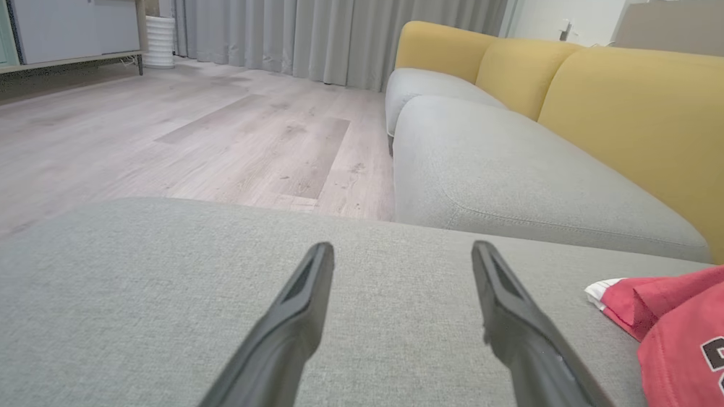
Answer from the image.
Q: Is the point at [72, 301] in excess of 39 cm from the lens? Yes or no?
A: no
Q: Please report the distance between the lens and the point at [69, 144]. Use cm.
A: roughly 138.5 cm
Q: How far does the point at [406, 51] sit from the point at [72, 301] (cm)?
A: roughly 274.6 cm
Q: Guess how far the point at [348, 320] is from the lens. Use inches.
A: roughly 9.7 in
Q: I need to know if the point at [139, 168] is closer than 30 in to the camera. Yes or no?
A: no
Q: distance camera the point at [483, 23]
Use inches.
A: roughly 129.1 in
